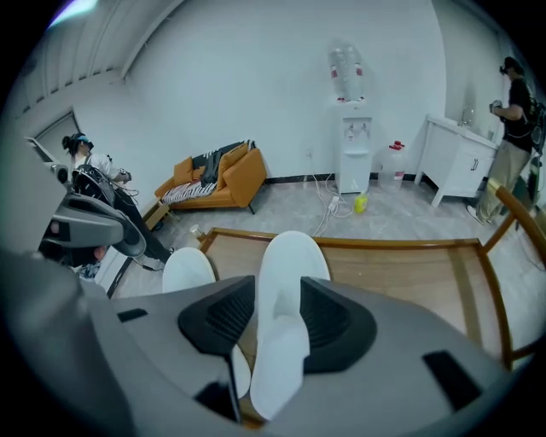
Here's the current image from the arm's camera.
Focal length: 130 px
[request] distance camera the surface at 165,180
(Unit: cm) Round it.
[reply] 187 centimetres
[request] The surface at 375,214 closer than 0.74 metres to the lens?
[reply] No
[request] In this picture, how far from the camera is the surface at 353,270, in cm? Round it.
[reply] 17 centimetres
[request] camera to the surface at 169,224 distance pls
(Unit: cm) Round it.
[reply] 179 centimetres
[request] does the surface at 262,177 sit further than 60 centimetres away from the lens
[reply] Yes
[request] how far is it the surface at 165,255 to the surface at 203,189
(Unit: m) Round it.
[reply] 0.85 metres
